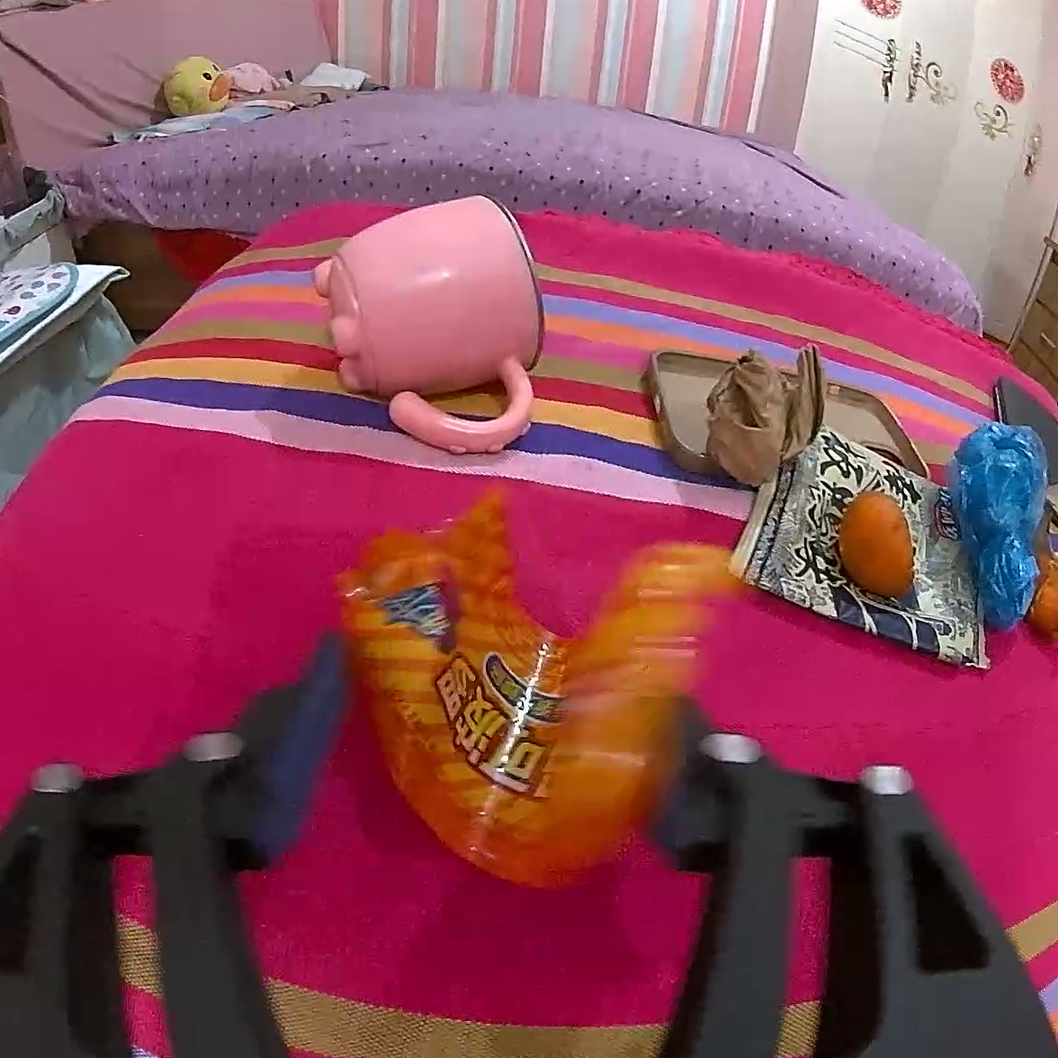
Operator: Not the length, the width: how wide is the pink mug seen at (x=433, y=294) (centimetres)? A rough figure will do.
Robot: Approximately 8 centimetres.
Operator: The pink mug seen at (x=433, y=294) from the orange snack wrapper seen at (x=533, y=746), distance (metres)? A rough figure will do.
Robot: Approximately 0.15 metres.
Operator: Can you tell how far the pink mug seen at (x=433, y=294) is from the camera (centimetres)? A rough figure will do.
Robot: Approximately 18 centimetres.
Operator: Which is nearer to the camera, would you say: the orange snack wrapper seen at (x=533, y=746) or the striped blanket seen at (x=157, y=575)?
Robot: The orange snack wrapper.
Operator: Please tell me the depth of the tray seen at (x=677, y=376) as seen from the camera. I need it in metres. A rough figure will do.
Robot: Approximately 0.24 metres.
